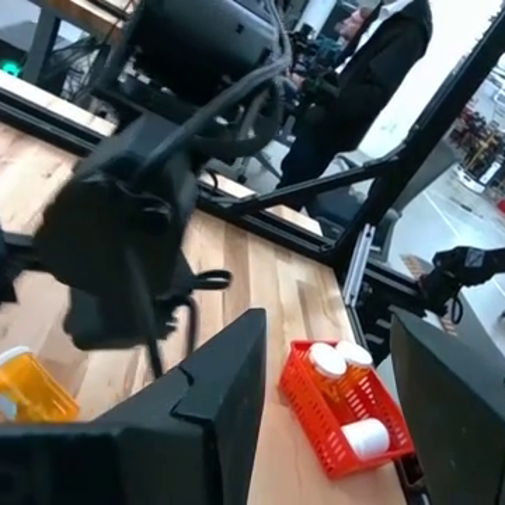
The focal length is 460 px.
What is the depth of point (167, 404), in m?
0.06
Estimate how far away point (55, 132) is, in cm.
69.4
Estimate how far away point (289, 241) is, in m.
0.84
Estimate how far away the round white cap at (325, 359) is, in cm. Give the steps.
Actual size ≈ 4.6 cm
Opposite edges: (312, 345), (341, 375)
Apparent size = √((341 - 312)² + (375 - 345)²) = 42 px
Depth = focal length · actual size / apparent size = 460 · 4.6 / 42 = 50.4 cm
